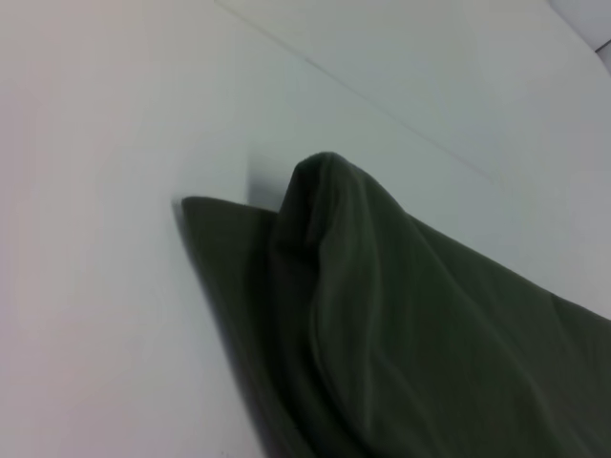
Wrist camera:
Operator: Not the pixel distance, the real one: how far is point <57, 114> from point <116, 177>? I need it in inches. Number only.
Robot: 1.1
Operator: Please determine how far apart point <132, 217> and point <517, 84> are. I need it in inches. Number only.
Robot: 21.0
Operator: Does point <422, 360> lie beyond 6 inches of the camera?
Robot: yes
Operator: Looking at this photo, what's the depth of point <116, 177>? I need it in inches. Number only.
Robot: 8.1
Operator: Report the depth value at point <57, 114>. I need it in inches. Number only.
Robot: 8.0
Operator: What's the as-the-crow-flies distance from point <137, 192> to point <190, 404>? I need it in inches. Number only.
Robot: 3.0
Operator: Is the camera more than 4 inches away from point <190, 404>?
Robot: yes
